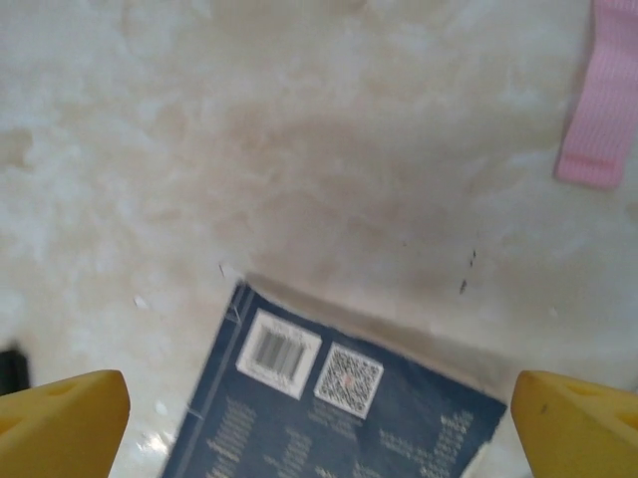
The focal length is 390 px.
Query: left or right: which way does the thick book located at (297, 398) go to reach the pink fabric located at (601, 134)?
A: right
B: left
Result: A
Query: If the gripper travels 8.4cm the way it's pointing, do its fingertips stop short of the point level with the pink fabric located at (601, 134)?
A: No
B: Yes
Result: B
Query: In the photo, compared with the pink fabric located at (601, 134), is the thick book located at (297, 398) down or up?
A: down
B: up
Result: A
